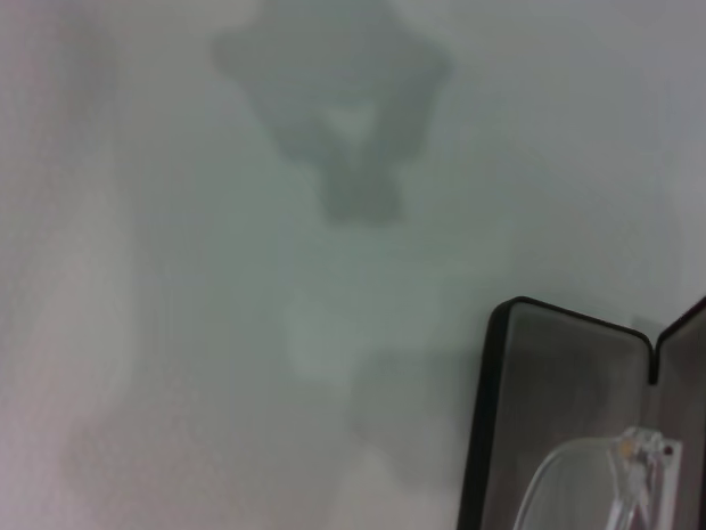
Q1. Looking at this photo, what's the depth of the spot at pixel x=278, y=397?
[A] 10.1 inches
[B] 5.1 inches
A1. A

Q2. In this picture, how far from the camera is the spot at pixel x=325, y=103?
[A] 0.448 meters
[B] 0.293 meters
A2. B

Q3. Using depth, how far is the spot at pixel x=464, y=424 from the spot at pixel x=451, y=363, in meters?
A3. 0.025 meters

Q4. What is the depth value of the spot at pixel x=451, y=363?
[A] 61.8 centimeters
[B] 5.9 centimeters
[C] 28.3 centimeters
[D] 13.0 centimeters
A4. C

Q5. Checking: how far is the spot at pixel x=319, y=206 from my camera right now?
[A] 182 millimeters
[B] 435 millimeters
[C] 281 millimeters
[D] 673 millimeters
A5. C

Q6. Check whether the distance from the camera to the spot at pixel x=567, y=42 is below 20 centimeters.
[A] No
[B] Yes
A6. A

